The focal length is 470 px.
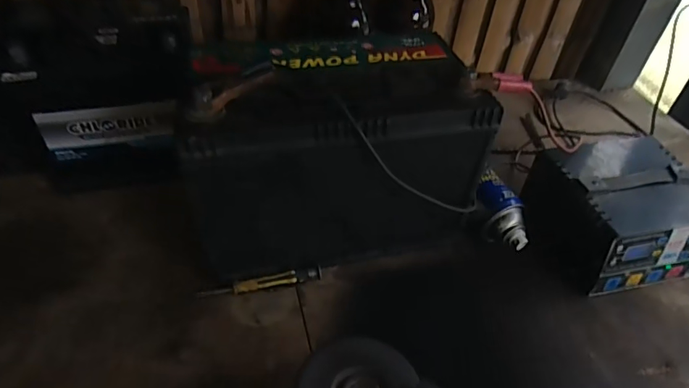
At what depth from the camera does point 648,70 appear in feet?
7.714

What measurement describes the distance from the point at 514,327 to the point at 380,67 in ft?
1.031

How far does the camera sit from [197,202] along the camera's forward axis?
0.429m

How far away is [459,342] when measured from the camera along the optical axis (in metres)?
0.471

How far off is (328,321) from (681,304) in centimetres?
41.1

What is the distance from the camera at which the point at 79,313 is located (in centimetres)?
48.2

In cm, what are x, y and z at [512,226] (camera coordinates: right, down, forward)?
(20.0, 3.8, 55.3)

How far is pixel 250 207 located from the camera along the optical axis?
471 mm

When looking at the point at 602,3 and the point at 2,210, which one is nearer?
the point at 2,210

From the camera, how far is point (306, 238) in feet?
1.713

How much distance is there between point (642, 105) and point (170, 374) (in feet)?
2.899

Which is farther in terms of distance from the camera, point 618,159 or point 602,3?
point 602,3

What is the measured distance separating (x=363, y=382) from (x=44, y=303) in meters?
0.357

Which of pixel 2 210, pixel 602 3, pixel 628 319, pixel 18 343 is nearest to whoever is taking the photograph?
pixel 18 343

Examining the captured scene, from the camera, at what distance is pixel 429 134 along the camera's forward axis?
17.42 inches

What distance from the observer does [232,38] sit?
27.70 inches

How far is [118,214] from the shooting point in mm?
584

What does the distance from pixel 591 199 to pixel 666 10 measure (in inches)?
19.93

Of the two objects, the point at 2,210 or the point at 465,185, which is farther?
the point at 2,210

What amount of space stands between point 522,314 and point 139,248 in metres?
0.442

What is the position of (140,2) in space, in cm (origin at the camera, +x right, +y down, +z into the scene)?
(-26.4, -24.8, 60.4)

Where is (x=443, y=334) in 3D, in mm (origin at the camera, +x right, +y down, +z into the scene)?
(101, 143, 475)

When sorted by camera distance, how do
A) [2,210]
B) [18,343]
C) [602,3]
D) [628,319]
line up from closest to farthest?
1. [18,343]
2. [628,319]
3. [2,210]
4. [602,3]
